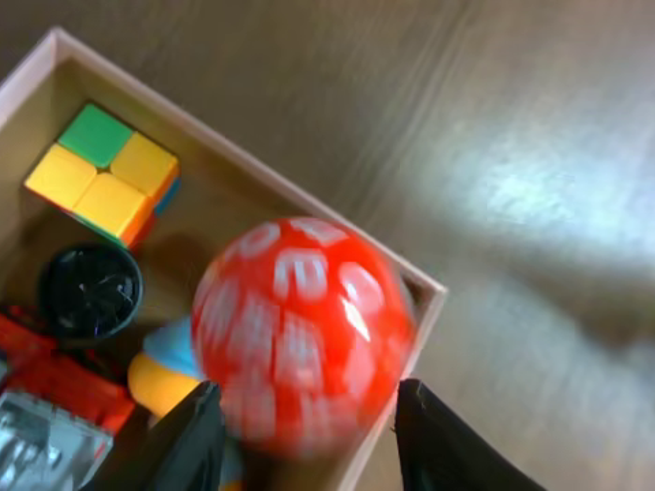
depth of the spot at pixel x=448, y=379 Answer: about 29.6 cm
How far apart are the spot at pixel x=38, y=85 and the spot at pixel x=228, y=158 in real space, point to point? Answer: about 7.7 cm
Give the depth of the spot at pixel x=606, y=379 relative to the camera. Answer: about 33.0 cm
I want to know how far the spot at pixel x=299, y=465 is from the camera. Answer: about 21.1 cm
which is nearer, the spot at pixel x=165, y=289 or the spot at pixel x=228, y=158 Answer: the spot at pixel x=228, y=158
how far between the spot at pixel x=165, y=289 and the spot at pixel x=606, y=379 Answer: about 31.8 cm
